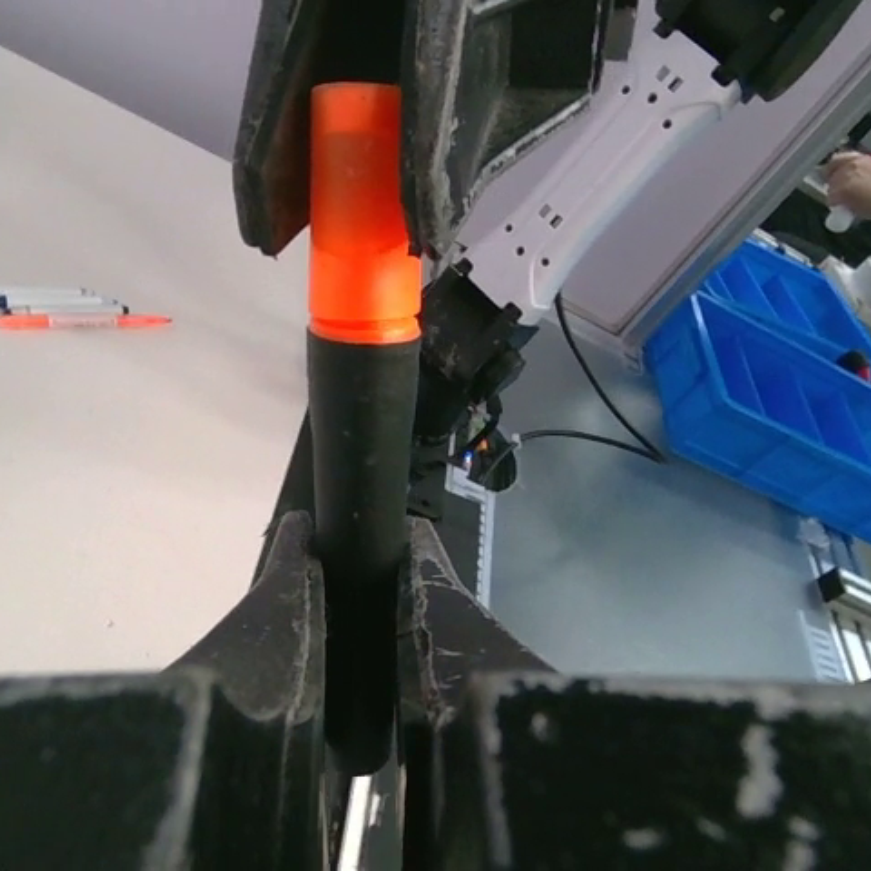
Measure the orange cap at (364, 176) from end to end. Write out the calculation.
Real span: about 3.5 cm
Opposite edges: (364, 84), (364, 343)
Span in pixels = 343 - 84 = 259 px
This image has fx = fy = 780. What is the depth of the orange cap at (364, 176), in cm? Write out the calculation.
Distance = focal length * real span / span in pixels = 780 * 3.5 / 259 = 10.5 cm
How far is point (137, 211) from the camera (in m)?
0.68
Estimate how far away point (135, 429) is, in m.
0.53
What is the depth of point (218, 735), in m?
0.03
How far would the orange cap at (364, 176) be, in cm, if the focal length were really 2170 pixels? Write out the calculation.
Distance = focal length * real span / span in pixels = 2170 * 3.5 / 259 = 29.3 cm
